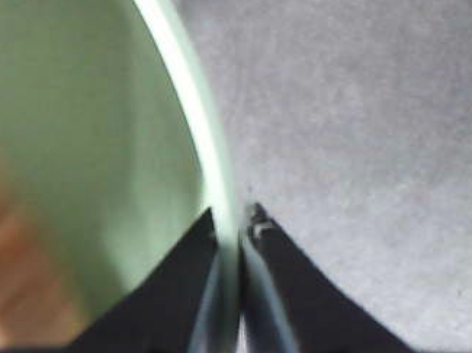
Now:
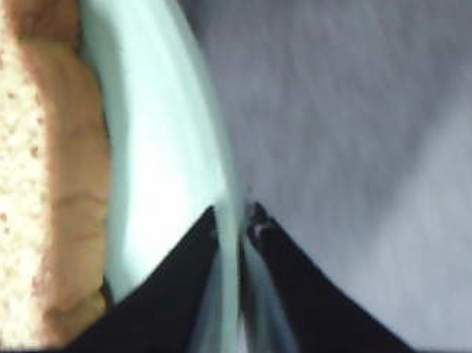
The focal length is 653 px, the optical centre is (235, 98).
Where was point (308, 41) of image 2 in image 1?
[470, 59]
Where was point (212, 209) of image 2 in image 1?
on the gripper
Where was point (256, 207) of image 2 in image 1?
on the gripper
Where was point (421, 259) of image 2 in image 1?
out of view
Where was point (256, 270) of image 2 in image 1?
on the gripper
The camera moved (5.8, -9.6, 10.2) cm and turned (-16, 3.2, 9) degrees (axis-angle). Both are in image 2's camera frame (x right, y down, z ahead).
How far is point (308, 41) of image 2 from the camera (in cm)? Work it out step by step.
Match in image 1: (470, 59)
Lens distortion: small
Corrected for the turn = (470, 59) rotated by (16, -3.2, -9) degrees = (419, -165)
Disparity in y = -165 - 41 = -206 px
Pixels from centre = -165 - 98 = -263 px
Depth = (focal length × move down - pixels from centre × move ahead) / disparity = (653 × (-9.6) - (-263) × 10.2) / (-206) = (-6268.8 - (-2682.6)) / (-206) = -3586.2 / (-206) = 17.4 cm
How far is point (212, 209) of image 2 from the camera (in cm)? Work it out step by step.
Match in image 1: it moves with the camera, so can't triangulate
Depth ≈ 12.6 cm
